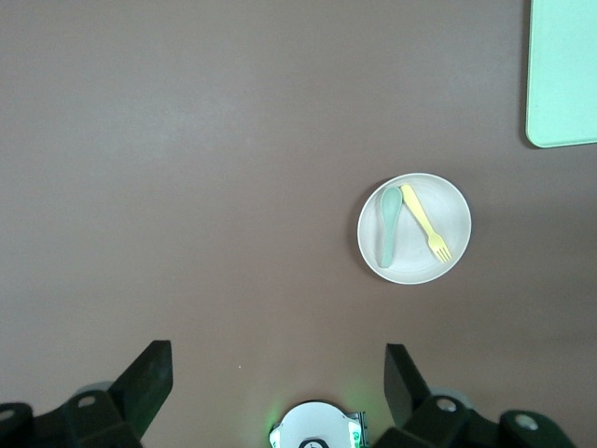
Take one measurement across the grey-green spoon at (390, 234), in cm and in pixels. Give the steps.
Real span ≈ 14.2 cm
Opposite edges: (390, 265), (391, 187)
Span in the image = √((391 − 390)² + (265 − 187)²) = 78 px
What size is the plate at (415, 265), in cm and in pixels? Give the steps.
Real span ≈ 20.1 cm
Opposite edges: (362, 254), (465, 202)
Span in the image = √((465 − 362)² + (254 − 202)²) = 115 px
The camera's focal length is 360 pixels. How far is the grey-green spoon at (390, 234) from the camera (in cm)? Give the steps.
Distance = focal length × real span / span in the image = 360 × 14.2 / 78 = 65.5 cm
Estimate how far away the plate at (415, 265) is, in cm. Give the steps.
Distance = focal length × real span / span in the image = 360 × 20.1 / 115 = 62.9 cm
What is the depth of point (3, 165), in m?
0.620
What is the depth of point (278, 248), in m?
0.655
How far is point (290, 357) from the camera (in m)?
0.705
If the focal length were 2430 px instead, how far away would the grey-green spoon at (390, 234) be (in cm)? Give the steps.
Distance = focal length × real span / span in the image = 2430 × 14.2 / 78 = 442.4 cm
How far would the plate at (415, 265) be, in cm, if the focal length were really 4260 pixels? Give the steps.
Distance = focal length × real span / span in the image = 4260 × 20.1 / 115 = 744.6 cm
